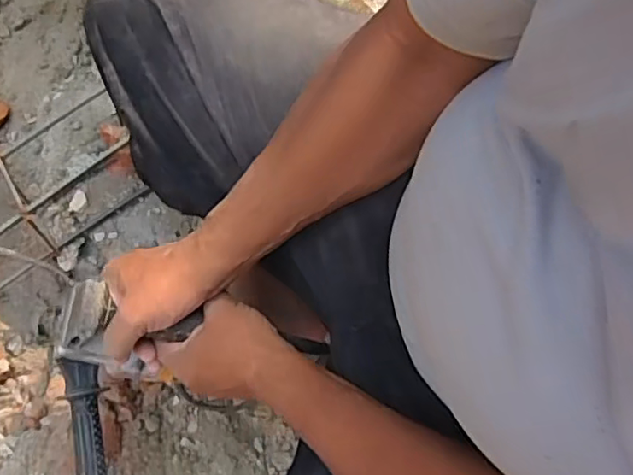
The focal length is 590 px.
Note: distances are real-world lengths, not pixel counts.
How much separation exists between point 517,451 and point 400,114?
21.5cm

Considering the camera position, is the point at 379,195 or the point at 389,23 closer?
the point at 389,23

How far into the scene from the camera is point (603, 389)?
0.857ft

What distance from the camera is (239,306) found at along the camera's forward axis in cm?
50.2

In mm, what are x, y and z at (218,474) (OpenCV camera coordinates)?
(-134, 310, 782)

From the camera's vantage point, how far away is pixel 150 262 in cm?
48.0

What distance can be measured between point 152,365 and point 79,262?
40.0 centimetres

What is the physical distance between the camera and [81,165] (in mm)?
863

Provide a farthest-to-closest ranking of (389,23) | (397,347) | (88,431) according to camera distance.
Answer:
(88,431)
(397,347)
(389,23)

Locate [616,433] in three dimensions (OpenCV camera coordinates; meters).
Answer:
(0.118, 0.078, 0.259)

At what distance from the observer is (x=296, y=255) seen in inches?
20.20

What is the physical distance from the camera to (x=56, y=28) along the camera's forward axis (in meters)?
0.914

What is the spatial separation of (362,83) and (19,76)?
30.06 inches

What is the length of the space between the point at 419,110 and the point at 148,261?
0.248 m

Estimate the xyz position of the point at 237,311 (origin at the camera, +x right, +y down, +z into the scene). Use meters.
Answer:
(-0.070, 0.061, 0.497)

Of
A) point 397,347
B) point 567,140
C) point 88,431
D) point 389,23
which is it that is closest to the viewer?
point 567,140

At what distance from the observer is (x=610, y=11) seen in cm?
21.6

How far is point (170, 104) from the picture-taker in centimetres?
46.7

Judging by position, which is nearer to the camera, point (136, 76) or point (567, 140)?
point (567, 140)

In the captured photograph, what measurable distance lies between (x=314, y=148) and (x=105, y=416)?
606 mm

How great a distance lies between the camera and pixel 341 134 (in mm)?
416

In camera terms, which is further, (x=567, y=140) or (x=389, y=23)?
(x=389, y=23)

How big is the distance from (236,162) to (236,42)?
98mm
